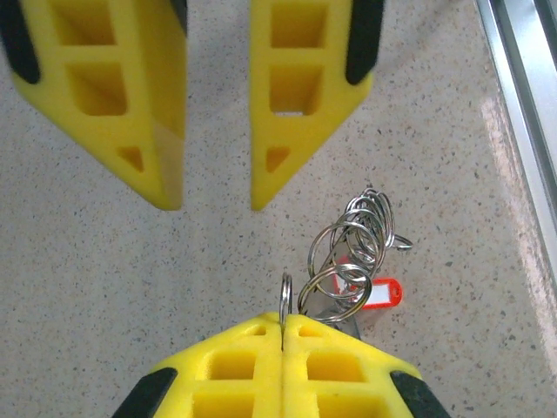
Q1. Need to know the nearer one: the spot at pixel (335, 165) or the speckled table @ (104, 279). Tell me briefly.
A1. Should be the spot at pixel (335, 165).

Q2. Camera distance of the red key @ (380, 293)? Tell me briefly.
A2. Maybe 25.8 cm.

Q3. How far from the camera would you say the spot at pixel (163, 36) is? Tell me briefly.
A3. The spot at pixel (163, 36) sits about 8.2 cm away.

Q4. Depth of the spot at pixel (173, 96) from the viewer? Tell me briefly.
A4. I'd estimate 8.9 cm.

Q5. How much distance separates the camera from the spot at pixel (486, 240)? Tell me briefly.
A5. Approximately 25.3 cm.

